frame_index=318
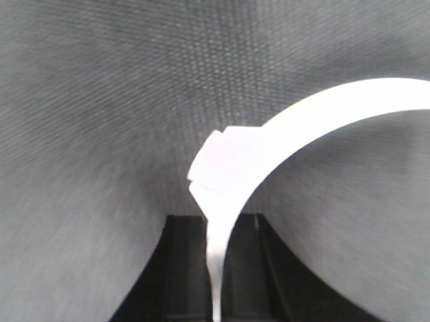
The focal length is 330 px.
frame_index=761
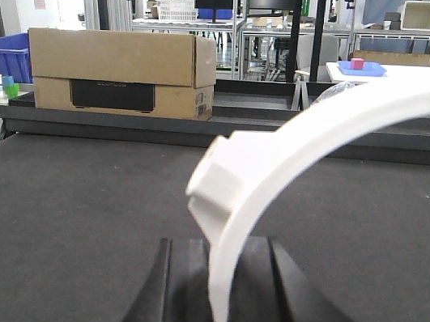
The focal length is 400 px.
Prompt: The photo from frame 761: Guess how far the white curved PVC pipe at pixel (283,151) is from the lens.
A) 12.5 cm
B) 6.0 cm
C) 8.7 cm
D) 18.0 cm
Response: C

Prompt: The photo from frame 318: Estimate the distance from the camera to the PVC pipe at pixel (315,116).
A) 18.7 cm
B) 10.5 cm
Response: B

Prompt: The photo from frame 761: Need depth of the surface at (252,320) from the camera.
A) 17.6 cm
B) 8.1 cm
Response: B

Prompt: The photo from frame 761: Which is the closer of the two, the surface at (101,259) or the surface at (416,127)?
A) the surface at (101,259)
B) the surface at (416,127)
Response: A

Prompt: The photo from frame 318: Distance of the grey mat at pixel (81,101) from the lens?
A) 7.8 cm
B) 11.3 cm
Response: B

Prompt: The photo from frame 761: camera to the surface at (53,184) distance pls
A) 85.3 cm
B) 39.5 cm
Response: A

